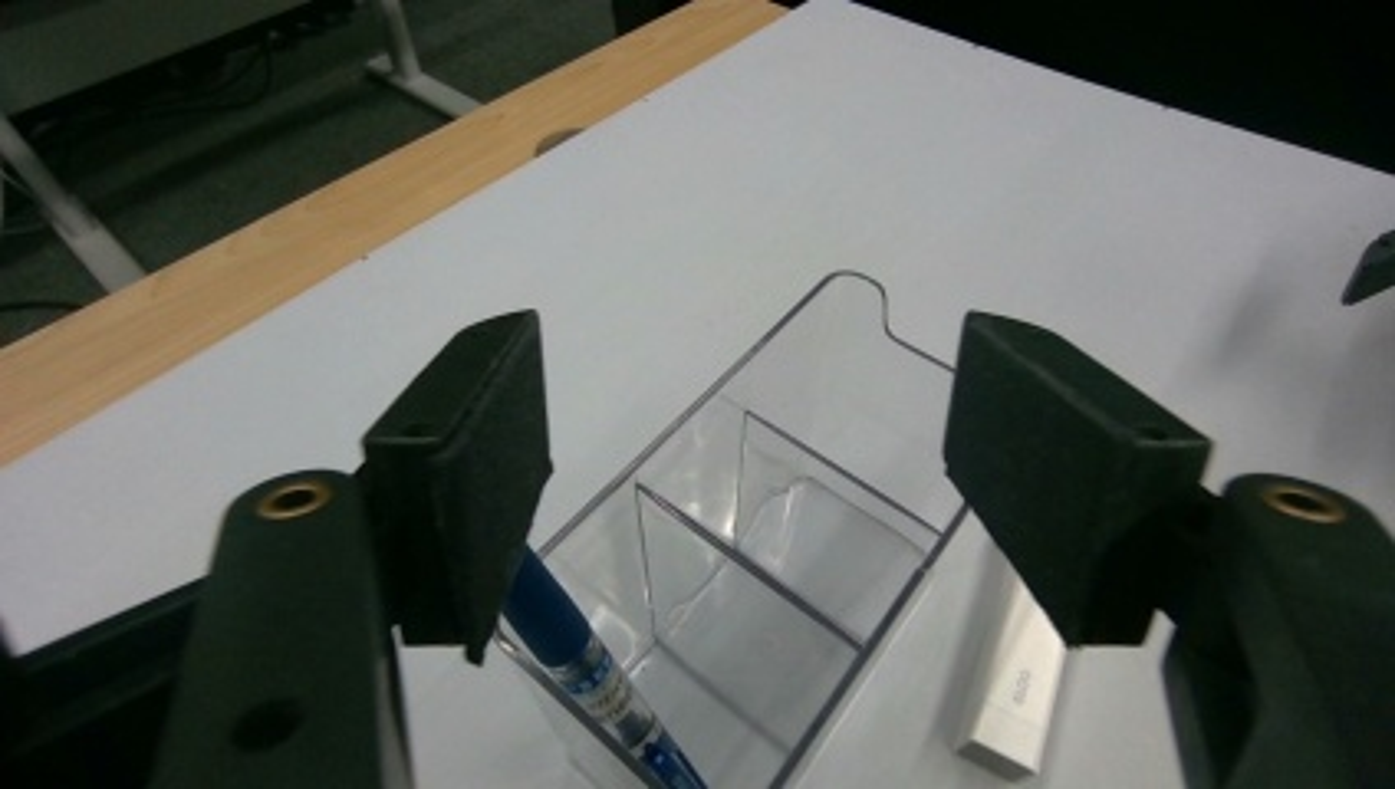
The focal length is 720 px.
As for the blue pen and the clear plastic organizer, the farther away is the clear plastic organizer.
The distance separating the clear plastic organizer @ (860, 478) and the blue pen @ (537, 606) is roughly 17.3 cm.
